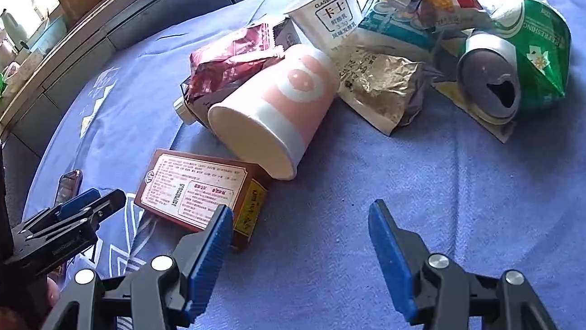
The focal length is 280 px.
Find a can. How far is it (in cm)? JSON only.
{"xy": [488, 81], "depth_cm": 14.7}
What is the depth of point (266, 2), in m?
0.401
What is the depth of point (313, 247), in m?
0.167
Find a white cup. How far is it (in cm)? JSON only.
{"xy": [267, 122], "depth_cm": 15.7}
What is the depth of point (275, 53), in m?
0.195
